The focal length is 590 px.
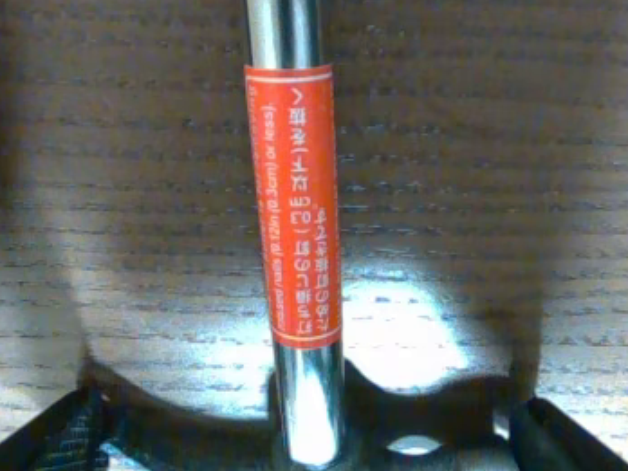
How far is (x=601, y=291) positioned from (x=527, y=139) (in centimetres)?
2.8

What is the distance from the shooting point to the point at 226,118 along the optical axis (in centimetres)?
7.7

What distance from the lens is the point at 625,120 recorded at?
0.256 ft

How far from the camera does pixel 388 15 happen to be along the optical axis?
0.072 metres

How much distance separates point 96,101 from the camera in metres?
0.076

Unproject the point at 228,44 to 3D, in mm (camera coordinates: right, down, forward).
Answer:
(-11, -24, 73)

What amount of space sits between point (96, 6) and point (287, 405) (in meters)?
0.058

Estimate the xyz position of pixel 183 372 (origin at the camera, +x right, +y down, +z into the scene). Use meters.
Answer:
(-0.021, 0.022, 0.095)

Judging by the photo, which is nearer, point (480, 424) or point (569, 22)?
point (569, 22)

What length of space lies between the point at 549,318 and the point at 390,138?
0.039 metres

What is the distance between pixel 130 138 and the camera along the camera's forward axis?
0.078 meters

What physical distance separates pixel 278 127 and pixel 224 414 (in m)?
0.054

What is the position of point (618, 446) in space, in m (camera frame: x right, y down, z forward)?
(0.054, 0.037, 0.104)

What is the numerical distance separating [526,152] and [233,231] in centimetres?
4.2

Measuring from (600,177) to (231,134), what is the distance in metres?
0.051

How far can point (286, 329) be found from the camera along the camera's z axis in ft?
0.255

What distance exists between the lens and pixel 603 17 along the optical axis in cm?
7.2

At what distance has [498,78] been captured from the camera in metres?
0.075

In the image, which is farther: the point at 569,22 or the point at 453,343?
the point at 453,343

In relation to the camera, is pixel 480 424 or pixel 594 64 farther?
pixel 480 424

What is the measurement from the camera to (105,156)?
7.9 centimetres
